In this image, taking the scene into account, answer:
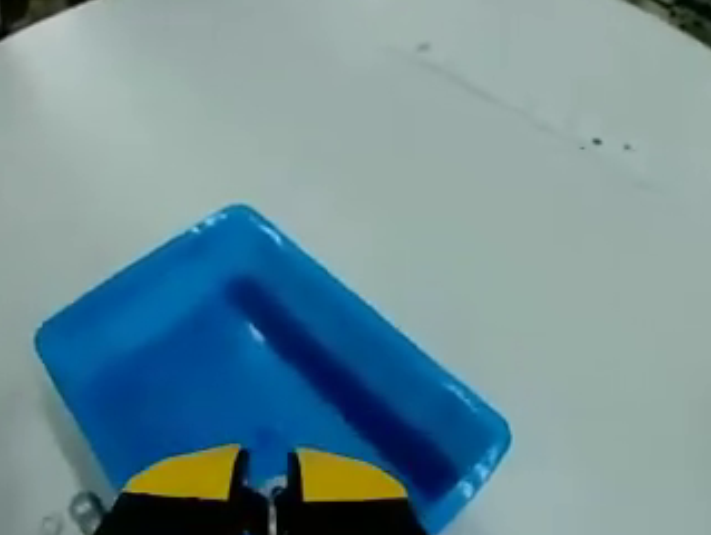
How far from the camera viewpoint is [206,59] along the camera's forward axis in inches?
16.57

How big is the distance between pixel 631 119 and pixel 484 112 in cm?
17.9

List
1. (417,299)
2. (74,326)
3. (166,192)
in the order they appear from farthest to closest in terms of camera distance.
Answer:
(166,192) → (417,299) → (74,326)

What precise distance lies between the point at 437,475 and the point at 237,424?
0.096 m

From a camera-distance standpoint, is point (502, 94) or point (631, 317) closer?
point (631, 317)

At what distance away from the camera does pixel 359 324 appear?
0.641 feet

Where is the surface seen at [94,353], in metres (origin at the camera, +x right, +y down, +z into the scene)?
(-0.123, 0.044, 0.199)

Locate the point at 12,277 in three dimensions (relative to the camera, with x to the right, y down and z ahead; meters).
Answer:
(-0.216, 0.011, 0.242)

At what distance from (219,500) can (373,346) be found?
12.5cm

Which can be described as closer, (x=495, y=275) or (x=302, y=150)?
(x=495, y=275)

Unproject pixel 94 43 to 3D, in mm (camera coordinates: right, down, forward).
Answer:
(-302, -267, 449)

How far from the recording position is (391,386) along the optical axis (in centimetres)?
20.5

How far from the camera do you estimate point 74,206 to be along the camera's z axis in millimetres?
284

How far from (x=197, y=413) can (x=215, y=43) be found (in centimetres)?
39.4

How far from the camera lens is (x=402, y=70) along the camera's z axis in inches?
16.64

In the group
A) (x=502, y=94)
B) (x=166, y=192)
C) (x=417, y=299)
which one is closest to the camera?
(x=417, y=299)

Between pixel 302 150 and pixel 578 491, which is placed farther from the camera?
pixel 302 150

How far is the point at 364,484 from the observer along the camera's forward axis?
90mm

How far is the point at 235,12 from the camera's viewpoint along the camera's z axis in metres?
0.500

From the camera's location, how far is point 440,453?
201 mm

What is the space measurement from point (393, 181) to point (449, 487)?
0.203m

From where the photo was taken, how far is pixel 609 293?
27.5 cm

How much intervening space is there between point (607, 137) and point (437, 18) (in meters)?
0.259
